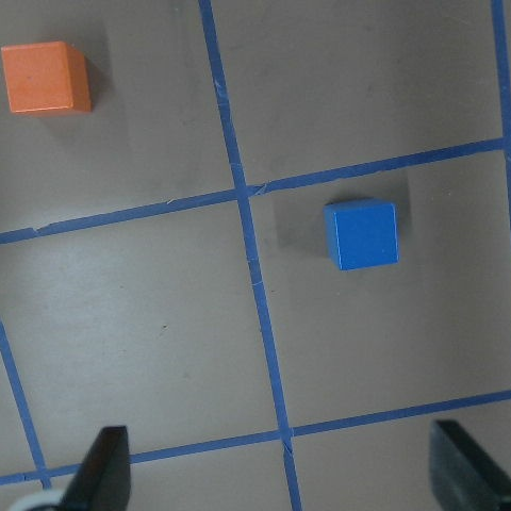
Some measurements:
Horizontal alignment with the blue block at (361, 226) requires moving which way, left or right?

right

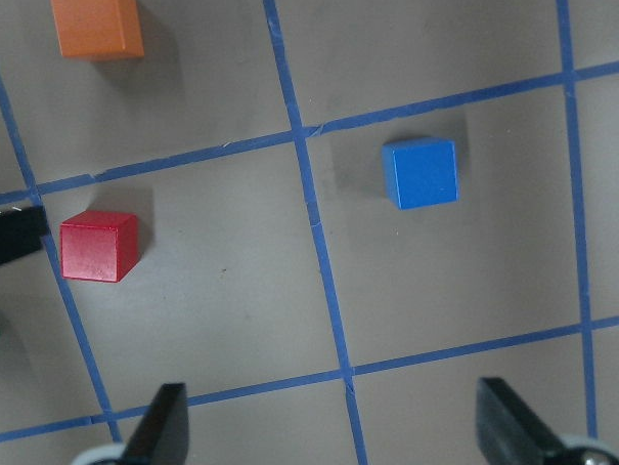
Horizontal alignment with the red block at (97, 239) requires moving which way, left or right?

left

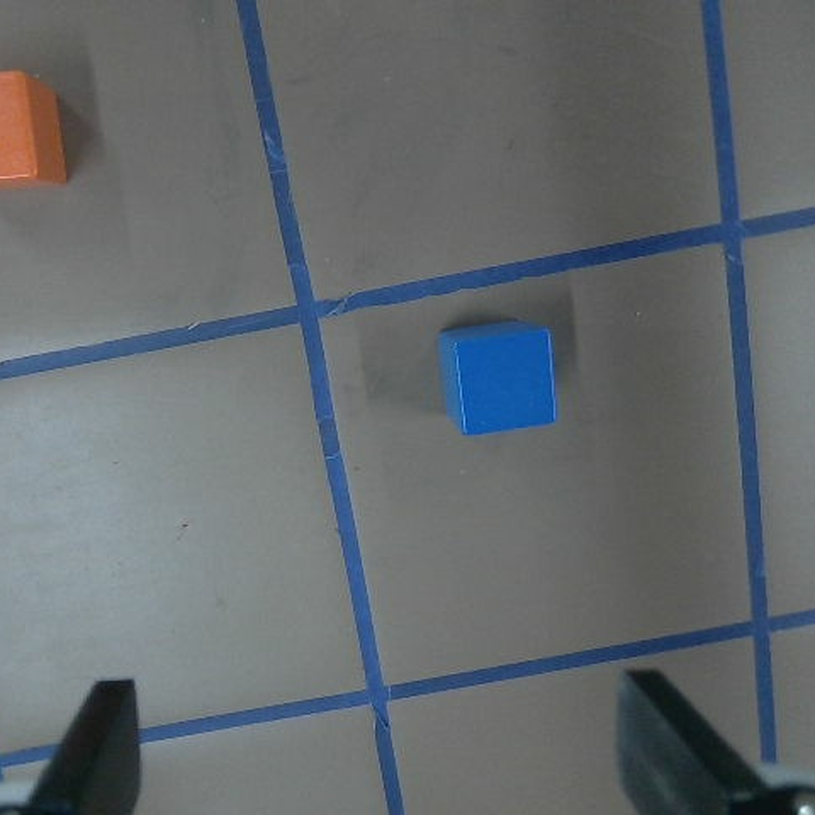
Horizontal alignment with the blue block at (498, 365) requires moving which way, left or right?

right

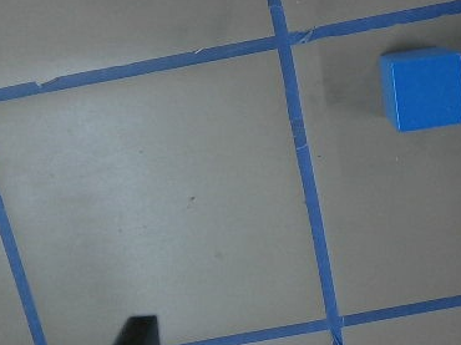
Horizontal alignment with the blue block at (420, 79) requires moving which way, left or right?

right

